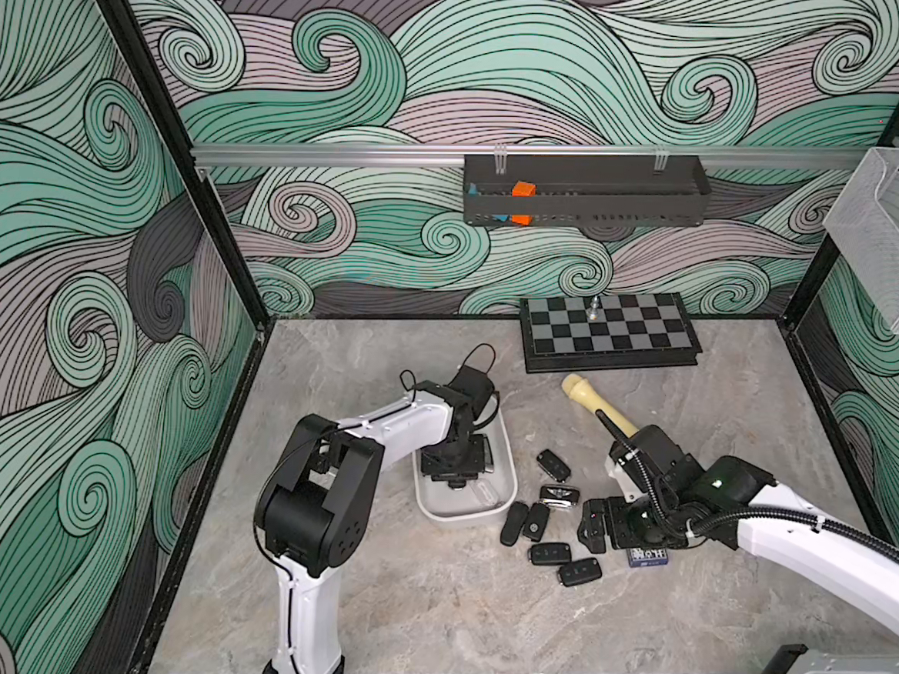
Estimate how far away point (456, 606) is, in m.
0.84
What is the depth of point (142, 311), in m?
0.87
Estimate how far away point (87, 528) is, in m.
0.76
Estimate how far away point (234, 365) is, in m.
1.17
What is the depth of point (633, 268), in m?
1.19
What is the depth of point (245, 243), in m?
1.14
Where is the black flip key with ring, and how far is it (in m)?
(546, 458), 0.999 m
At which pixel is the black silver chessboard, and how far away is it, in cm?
(594, 332), 115.7 cm
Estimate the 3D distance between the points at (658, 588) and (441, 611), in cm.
33.4
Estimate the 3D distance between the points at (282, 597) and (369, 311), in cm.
78.5
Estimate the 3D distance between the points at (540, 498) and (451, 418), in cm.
30.7
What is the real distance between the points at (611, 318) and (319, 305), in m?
0.65
